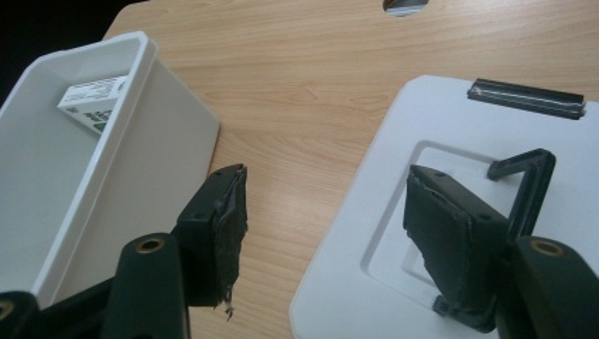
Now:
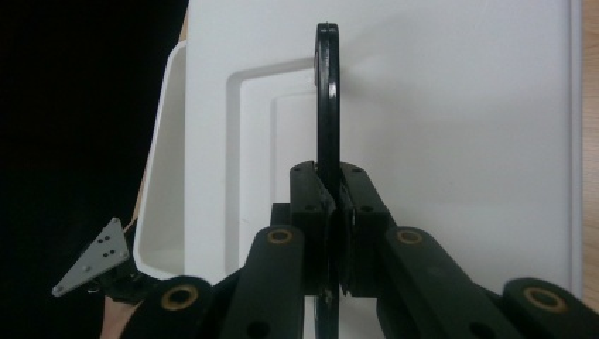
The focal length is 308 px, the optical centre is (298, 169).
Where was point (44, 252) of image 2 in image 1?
out of view
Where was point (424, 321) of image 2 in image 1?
on the gripper
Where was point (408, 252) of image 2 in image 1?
on the gripper
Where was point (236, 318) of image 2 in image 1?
on the gripper
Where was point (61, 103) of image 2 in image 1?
out of view
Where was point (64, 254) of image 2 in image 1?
out of view
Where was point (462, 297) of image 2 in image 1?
on the gripper
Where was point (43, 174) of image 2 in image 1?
out of view
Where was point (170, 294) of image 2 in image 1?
on the gripper
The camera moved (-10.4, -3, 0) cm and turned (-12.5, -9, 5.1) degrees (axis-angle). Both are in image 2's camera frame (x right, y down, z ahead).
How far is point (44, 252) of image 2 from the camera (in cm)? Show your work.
Match in image 1: out of view, so can't triangulate
Estimated depth ≈ 98.1 cm
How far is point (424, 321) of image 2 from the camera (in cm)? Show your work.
Match in image 1: it moves with the camera, so can't triangulate
Estimated depth ≈ 5.2 cm
